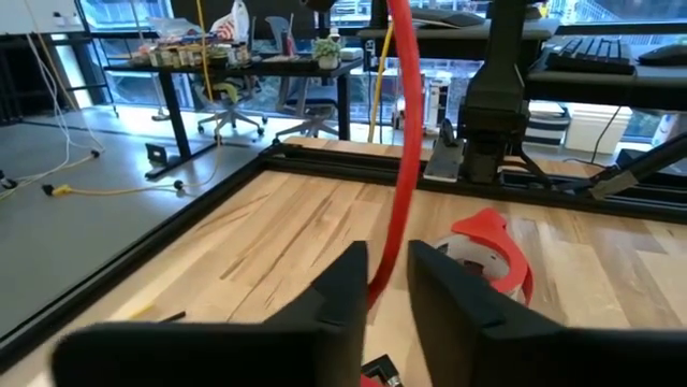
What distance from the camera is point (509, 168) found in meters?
0.571

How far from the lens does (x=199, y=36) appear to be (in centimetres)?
212.0

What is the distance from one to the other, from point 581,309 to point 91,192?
2801 millimetres

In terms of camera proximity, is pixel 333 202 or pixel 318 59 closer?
pixel 333 202

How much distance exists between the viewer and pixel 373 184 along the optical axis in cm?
56.4

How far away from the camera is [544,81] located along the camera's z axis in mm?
730

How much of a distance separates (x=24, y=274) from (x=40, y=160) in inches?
68.77

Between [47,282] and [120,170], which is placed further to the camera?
[120,170]

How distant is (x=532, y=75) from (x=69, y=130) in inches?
171.17

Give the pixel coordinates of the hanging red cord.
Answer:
(389, 259)

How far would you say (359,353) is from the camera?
0.239 ft

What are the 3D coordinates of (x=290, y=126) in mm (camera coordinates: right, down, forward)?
(-532, -663, 3272)

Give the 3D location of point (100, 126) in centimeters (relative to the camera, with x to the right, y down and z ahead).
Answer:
(-263.4, -75.4, 367.7)

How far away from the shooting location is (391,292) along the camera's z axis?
351 millimetres

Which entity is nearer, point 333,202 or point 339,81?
point 333,202

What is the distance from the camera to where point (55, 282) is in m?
1.553

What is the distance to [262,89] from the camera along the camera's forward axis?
3.239 m

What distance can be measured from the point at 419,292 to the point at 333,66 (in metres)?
1.799
